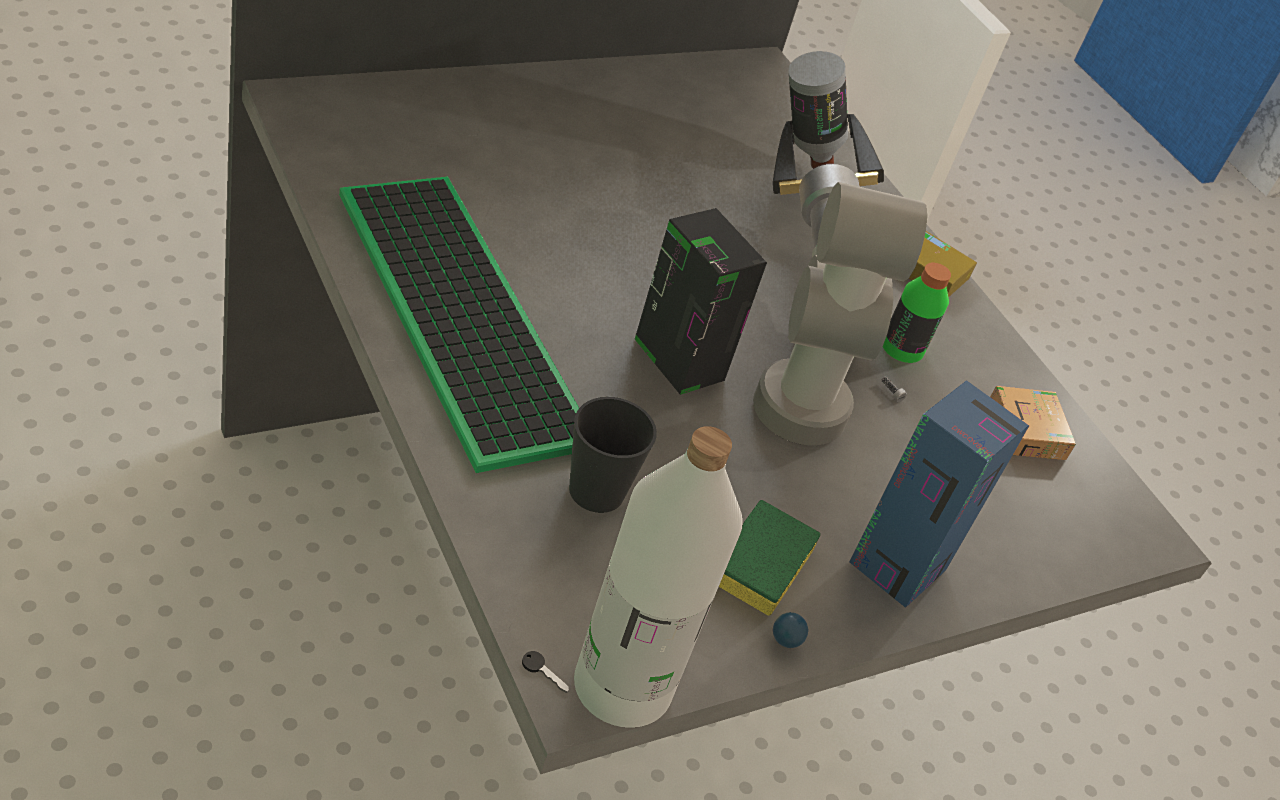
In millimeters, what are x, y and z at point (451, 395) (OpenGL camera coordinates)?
(-187, 4, -1455)

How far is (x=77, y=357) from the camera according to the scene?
2254 mm

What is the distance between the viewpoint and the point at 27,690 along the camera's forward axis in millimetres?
1844

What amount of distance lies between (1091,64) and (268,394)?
7.687 feet

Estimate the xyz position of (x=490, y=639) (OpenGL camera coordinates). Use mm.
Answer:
(-131, -210, -1284)

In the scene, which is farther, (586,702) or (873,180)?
(873,180)

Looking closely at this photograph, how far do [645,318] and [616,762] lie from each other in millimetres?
693

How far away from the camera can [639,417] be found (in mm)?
1390

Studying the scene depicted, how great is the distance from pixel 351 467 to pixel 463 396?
32.08 inches

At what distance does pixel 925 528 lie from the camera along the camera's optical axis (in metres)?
1.343

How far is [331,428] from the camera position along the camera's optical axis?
2264 mm

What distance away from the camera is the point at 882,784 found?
202.2 cm

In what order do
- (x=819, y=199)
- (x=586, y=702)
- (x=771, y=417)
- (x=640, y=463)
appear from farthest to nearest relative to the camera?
(x=819, y=199)
(x=771, y=417)
(x=640, y=463)
(x=586, y=702)

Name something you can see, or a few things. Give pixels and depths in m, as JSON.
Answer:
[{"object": "box", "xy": [937, 491], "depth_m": 1.314}, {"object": "bolt", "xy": [894, 390], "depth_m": 1.613}]

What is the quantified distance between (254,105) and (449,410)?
54.4 cm

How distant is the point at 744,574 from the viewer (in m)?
1.356

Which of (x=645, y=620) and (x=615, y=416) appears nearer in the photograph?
(x=645, y=620)

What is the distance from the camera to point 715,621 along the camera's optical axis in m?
1.344
